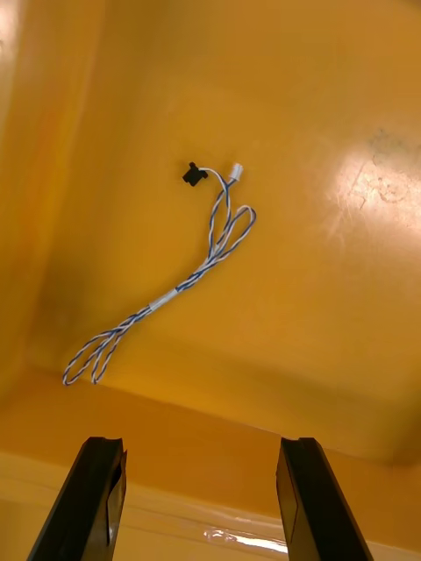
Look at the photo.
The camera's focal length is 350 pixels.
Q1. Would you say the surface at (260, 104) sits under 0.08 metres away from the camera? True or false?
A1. false

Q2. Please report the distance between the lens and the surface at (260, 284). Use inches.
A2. 8.4 inches

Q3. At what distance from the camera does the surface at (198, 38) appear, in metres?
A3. 0.171 metres

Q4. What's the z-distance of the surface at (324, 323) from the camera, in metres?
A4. 0.223 metres

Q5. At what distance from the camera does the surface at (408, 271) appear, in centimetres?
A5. 21.3 centimetres

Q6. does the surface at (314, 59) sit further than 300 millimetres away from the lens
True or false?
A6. false

